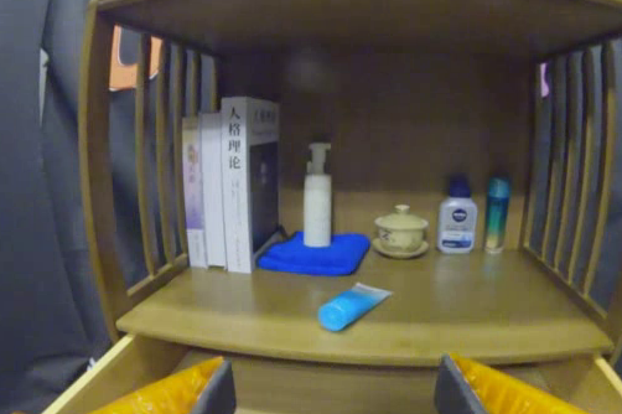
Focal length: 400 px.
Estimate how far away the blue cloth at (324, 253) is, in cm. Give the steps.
Actual size ≈ 13.9 cm
Edge pixels: (266, 251), (363, 255)
Size in pixels = √((363 − 266)² + (255 − 251)²) = 97 px
Distance = focal length × actual size / size in pixels = 400 × 13.9 / 97 = 57.3 cm
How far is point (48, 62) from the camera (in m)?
0.868
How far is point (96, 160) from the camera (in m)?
0.331
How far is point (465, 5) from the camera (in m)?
0.337
